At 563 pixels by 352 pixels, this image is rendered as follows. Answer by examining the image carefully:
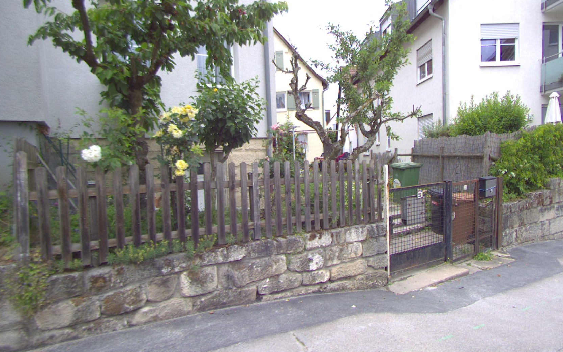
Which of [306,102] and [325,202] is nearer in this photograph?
[325,202]

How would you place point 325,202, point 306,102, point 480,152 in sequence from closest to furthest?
point 325,202
point 306,102
point 480,152

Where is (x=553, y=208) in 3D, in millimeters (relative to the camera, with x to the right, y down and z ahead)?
(6176, 711, 7491)

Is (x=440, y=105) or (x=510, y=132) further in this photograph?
(x=440, y=105)

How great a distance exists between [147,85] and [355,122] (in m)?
3.19

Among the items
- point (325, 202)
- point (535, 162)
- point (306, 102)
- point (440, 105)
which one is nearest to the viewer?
point (325, 202)

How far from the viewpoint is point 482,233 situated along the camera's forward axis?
586 cm

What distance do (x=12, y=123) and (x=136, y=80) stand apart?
1.87 m

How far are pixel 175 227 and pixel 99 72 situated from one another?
5.42ft

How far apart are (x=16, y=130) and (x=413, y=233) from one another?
274 inches

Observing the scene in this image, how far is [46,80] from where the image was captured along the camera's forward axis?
514 cm

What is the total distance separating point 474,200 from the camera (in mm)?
6671

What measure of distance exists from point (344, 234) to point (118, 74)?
3059 millimetres

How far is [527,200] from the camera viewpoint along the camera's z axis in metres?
6.91

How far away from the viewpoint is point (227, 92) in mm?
4890

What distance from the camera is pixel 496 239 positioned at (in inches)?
242

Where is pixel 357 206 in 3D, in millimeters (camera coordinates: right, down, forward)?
(1015, 391, 4420)

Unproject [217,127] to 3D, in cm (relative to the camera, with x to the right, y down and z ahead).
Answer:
(-94, -68, 487)

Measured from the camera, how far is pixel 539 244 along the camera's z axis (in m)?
6.73

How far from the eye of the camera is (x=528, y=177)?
721cm

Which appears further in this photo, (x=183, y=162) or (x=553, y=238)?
(x=553, y=238)

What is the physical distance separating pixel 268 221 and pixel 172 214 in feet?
3.36

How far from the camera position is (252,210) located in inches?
141
